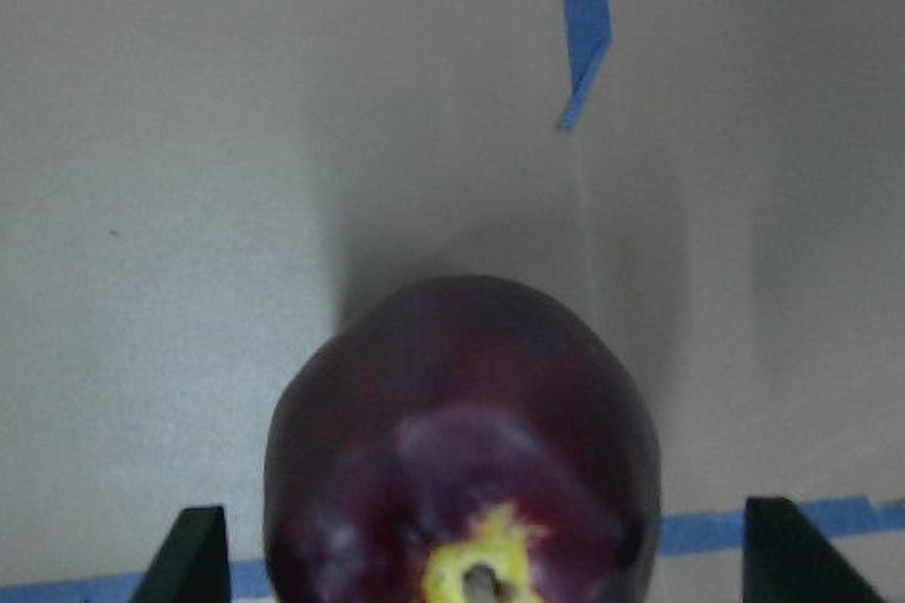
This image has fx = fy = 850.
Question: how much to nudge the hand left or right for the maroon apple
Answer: 0.5 cm left

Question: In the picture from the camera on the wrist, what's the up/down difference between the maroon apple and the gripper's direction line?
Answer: 2.3 cm up

